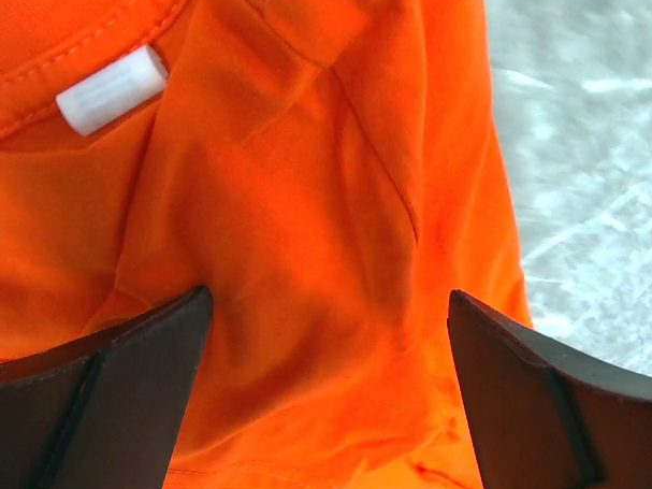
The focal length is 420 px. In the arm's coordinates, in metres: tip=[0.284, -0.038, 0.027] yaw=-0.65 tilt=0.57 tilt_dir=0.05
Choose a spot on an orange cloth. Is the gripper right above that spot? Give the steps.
Orange cloth: pixel (312, 172)
Spot straight below the gripper: (324, 296)
Offset right in the image ≈ 0.001 m
Offset up in the image ≈ 0.041 m
Image right, in the arm's axes = (cos(yaw), sin(yaw)) = (cos(-0.65), sin(-0.65)) = (0.796, -0.605)
Image up, in the arm's axes = (-sin(yaw), cos(yaw)) = (0.605, 0.796)
Move = offset right × image right + offset up × image up = 0.001 × (0.796, -0.605) + 0.041 × (0.605, 0.796) = (0.026, 0.032) m
New position = tip + move = (0.284, -0.038) + (0.026, 0.032) = (0.310, -0.006) m
Length of the move = √(0.026² + 0.032²) = 0.041 m
Lined up (within 0.02 m)? 0.041 ≥ 0.02, so no
